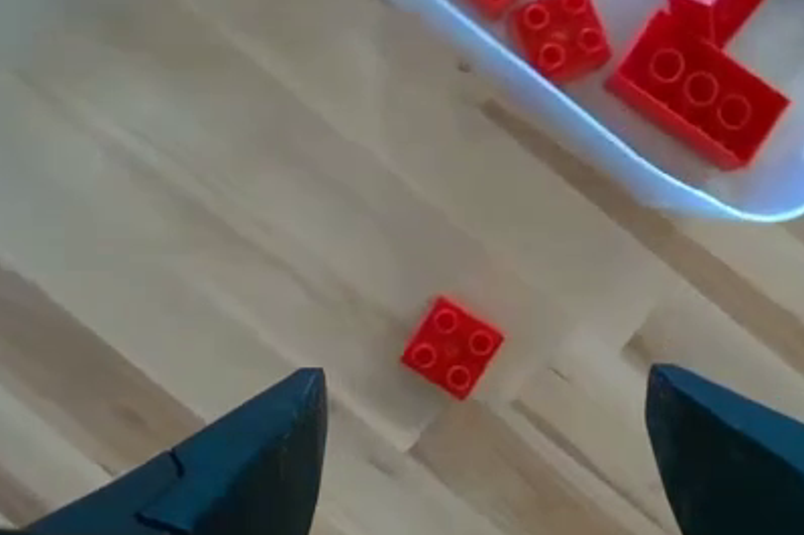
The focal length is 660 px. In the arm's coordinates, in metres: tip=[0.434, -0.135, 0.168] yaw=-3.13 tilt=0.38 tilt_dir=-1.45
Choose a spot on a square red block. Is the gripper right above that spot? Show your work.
Square red block: at (556, 27)
Where the gripper would land: (476, 334)
Error right in the image ≈ 0.030 m
Error up in the image ≈ 0.122 m
Image right, in the arm's axes = (cos(yaw), sin(yaw)) = (cos(-3.13), sin(-3.13)) = (-1.000, -0.012)
Image up, in the arm's axes = (-sin(yaw), cos(yaw)) = (0.012, -1.000)
Move = error right · image right + error up · image up = 0.030 · (-1.000, -0.012) + 0.122 · (0.012, -1.000) = (-0.029, -0.122) m
Target = tip + move = (0.434, -0.135) + (-0.029, -0.122) = (0.405, -0.257) m
Distance to move = √((-0.029)² + (-0.122)²) = 0.125 m
Lined up (within 0.02 m)? 0.125 ≥ 0.02, so no
